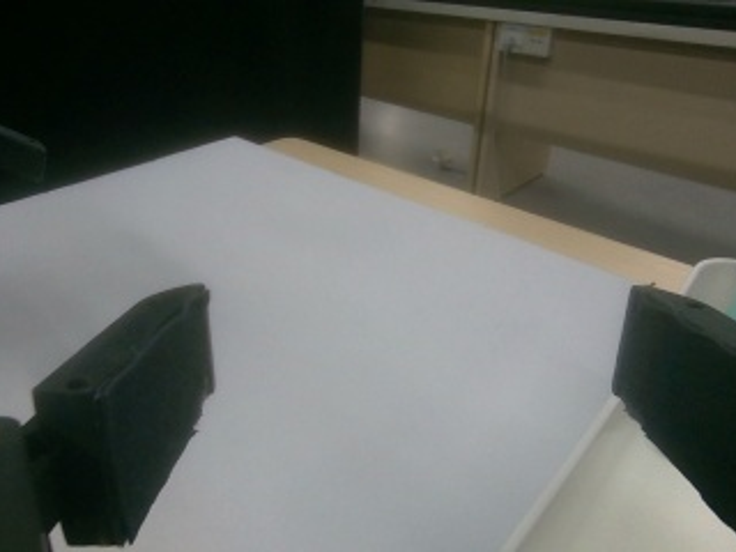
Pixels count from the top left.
Out of point 307,431 and point 509,152, which one is the farther away?
point 509,152
Let me check the distance from point 727,461 to point 610,141. Write numbers in words.
one hundred sixty-eight centimetres
What's the depth of point 428,155 in this frame? Write numbers in words.
two hundred forty-two centimetres
